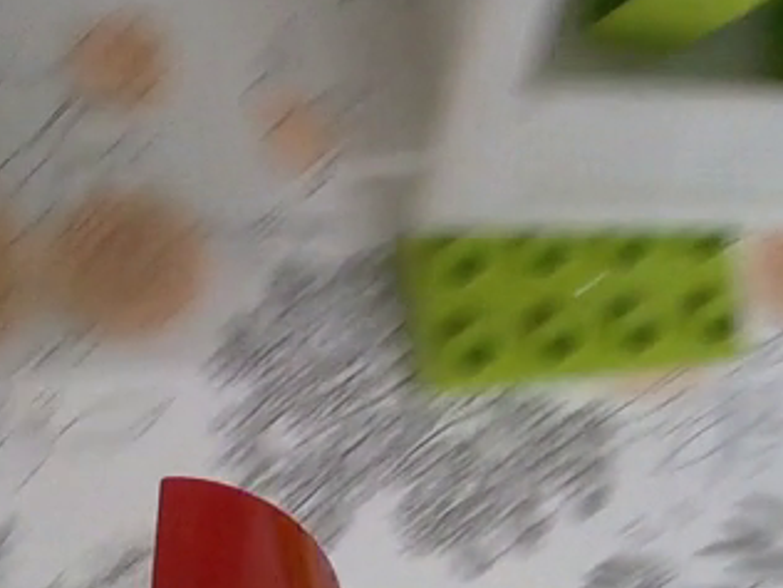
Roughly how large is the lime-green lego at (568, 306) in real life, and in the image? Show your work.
Physical size ≈ 6.2 cm
Edge pixels: (412, 314), (734, 298)
Size in the image = √((734 - 412)² + (314 - 298)²) = 322 px
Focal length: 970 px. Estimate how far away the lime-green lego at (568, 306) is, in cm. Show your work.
Distance from the camera = focal length × physical size / size in the image = 970 × 6.2 / 322 = 18.7 cm
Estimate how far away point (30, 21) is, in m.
0.188
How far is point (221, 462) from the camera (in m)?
0.190
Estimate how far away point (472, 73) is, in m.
0.143
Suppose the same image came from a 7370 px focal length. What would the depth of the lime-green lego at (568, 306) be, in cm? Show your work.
Distance from the camera = focal length × physical size / size in the image = 7370 × 6.2 / 322 = 141.9 cm
